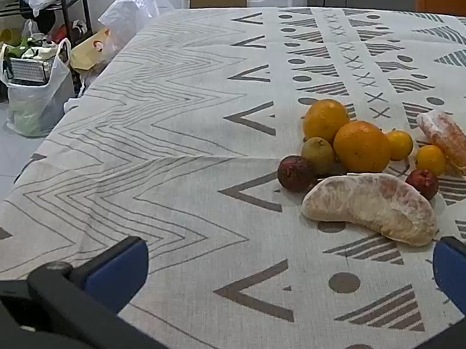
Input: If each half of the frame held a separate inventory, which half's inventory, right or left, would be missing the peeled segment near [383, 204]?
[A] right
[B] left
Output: B
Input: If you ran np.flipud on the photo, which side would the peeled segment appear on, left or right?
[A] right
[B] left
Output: A
